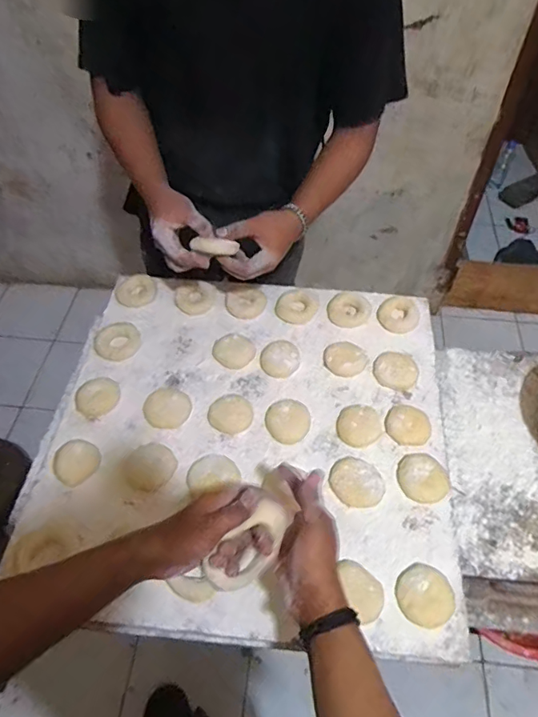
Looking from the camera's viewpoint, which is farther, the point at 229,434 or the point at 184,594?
the point at 229,434

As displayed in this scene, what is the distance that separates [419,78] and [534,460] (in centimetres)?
102.2

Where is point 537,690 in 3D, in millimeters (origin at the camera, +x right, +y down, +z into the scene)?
(655, 811, 1190)

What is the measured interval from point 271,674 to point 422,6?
1654 millimetres

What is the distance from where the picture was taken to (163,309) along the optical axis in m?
0.863

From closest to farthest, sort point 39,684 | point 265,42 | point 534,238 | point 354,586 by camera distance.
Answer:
point 354,586
point 265,42
point 39,684
point 534,238

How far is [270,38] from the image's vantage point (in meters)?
0.750

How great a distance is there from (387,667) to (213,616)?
0.774 meters

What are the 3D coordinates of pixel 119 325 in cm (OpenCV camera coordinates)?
(-25.0, -5.5, 82.5)

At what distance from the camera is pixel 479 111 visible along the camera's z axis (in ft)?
4.349

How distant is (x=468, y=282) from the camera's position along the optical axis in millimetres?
1840

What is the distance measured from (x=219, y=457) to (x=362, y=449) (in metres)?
0.203

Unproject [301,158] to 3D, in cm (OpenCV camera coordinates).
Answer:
(5.7, -35.3, 86.9)

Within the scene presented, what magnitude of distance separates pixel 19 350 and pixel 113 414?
1297 millimetres

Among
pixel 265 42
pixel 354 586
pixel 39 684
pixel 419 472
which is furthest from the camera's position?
pixel 39 684

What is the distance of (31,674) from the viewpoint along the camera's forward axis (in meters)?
1.130

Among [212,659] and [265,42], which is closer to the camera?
[265,42]

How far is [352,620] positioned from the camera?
431 millimetres

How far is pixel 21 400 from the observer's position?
1720 mm

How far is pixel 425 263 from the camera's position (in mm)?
1734

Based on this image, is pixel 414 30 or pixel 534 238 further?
pixel 534 238

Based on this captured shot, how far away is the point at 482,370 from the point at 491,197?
5.945 feet

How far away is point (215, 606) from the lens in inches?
22.98
